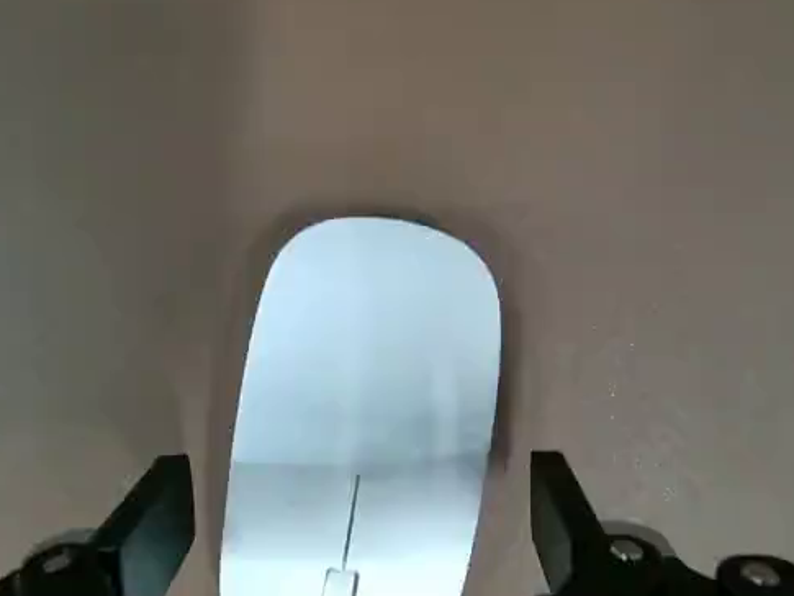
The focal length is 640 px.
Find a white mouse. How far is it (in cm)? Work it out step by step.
Position in the image: (369, 395)
Endpoints: (238, 416), (488, 447)
Span in pixels = sqrt((488 - 238)**2 + (447 - 416)**2) = 252 px
Actual span ~ 5.9 cm
Distance from the camera = focal length * actual span / span in pixels = 640 * 5.9 / 252 = 15.0 cm
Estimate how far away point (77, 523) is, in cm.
16.3
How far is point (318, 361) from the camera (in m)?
0.15
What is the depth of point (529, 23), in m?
0.17
